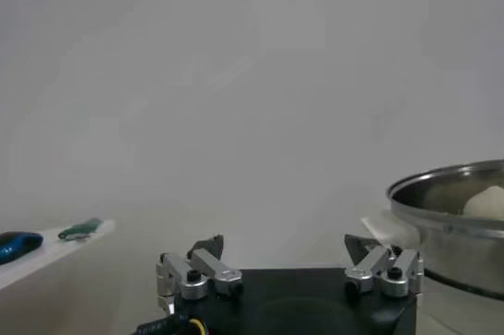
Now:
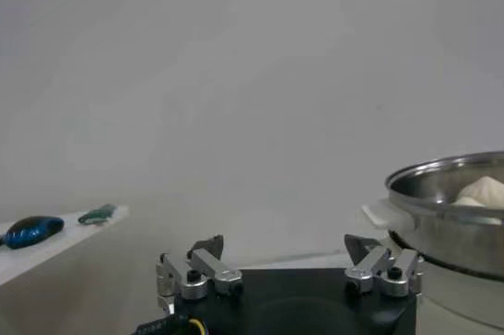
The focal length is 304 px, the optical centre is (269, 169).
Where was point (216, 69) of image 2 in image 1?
[209, 77]
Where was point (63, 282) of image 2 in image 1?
[48, 301]
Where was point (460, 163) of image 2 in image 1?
[466, 172]
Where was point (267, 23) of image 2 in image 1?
[261, 30]
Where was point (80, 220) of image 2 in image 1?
[60, 236]
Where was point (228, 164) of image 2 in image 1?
[222, 175]
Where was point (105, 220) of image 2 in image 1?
[88, 235]
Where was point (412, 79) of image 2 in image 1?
[412, 86]
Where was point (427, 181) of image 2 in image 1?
[431, 191]
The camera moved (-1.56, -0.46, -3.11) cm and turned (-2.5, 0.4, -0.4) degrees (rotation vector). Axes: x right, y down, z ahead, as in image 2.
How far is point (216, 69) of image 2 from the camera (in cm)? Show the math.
In image 1: (209, 77)
Lens distortion: small
Corrected for the turn = (209, 77) rotated by (2.5, -0.4, 0.4) degrees = (207, 62)
Disparity in x = 207 - 216 = -9 px, too small to triangulate
Depth ~ 66.0 cm
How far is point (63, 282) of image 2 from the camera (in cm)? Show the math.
In image 1: (48, 301)
Lens distortion: small
Corrected for the turn = (48, 301) rotated by (2.5, -0.4, 0.4) degrees = (48, 285)
Disparity in x = 48 - 63 = -15 px
Pixels from centre = 48 - 269 = -221 px
Depth = (focal length * move right - pixels from centre * move ahead) / disparity = (304 * (-1.56) - (-221) * (-3.11)) / (-15) = (-474.24 - 687.31) / (-15) = -1161.55 / (-15) = 77.4 cm
